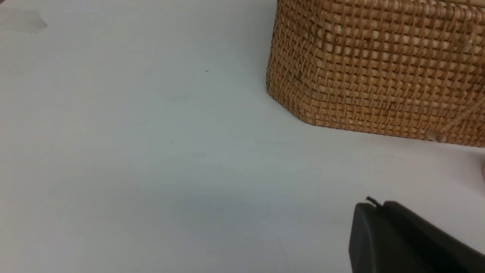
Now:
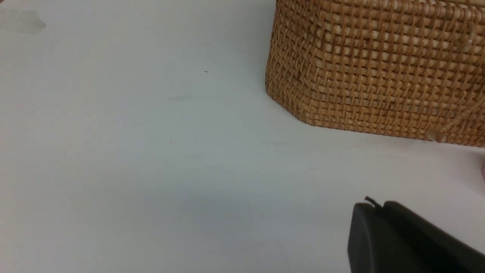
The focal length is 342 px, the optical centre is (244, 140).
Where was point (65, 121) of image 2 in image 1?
[67, 121]
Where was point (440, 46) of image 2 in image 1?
[441, 47]
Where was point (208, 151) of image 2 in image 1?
[209, 150]
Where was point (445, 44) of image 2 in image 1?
[446, 44]
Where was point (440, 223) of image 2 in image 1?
[440, 223]
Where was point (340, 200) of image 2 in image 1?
[340, 200]
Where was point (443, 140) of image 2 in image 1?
[443, 140]
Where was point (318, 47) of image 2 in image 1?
[319, 47]
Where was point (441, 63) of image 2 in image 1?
[441, 63]
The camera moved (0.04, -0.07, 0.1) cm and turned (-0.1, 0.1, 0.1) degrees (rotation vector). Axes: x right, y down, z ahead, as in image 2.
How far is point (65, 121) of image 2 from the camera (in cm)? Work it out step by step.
Match in image 1: (67, 121)
Lens distortion: small
With the camera's turn undone = (67, 121) rotated by (0.1, -0.1, -0.1) degrees = (66, 121)
Disparity in x = 66 - 65 = 1 px, too small to triangulate
Depth ~ 27.7 cm
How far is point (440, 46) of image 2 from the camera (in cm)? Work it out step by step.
Match in image 1: (441, 47)
Lens distortion: small
With the camera's turn undone = (441, 47) rotated by (0.1, -0.1, -0.1) degrees = (440, 46)
Disparity in x = 440 - 440 = 0 px, too small to triangulate
Depth ~ 24.1 cm
